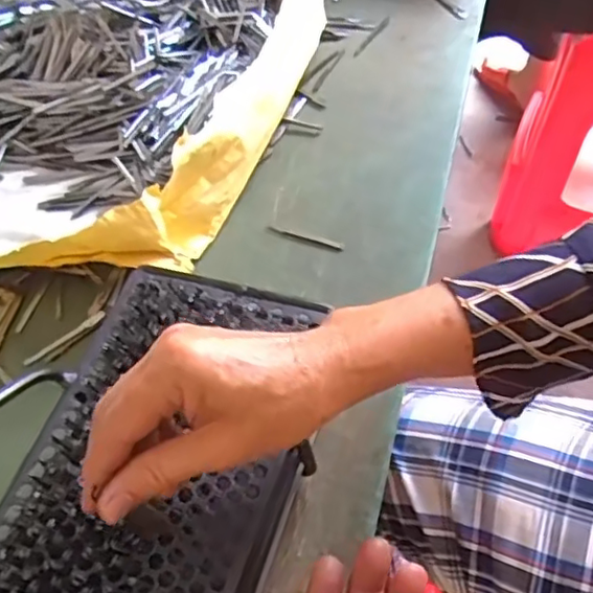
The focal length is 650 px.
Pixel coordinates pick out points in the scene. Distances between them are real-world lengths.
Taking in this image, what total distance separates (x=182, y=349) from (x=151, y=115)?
0.377 meters

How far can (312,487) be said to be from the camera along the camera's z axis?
416 mm

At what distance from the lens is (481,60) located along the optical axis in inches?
61.94

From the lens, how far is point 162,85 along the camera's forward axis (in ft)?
2.039

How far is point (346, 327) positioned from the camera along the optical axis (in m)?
0.307

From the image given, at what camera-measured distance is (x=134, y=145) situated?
0.581m

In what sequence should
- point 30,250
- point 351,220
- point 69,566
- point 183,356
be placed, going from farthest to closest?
point 351,220 → point 30,250 → point 69,566 → point 183,356

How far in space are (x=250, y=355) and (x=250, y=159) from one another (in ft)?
0.994

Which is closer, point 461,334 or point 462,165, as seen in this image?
point 461,334

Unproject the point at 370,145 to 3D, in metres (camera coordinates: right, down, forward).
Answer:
(0.068, -0.137, 0.586)

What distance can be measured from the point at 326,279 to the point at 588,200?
1.019 metres

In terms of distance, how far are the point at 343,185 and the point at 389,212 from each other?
0.158 ft

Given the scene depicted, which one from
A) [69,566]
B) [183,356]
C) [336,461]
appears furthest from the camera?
[336,461]

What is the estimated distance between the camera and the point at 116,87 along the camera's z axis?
62.7 centimetres

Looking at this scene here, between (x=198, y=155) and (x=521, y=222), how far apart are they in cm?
84.4

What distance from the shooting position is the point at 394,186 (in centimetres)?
55.4

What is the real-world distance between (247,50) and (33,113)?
0.216 metres

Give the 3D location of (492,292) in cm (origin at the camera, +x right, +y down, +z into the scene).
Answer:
(9.3, -0.2, 30.6)

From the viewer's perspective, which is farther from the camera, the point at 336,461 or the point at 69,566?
the point at 336,461

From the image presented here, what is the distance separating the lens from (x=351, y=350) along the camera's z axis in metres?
0.292

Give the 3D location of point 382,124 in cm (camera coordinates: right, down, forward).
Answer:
(8.1, -16.1, 60.6)

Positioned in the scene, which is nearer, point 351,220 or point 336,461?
point 336,461

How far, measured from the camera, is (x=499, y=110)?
58.00 inches
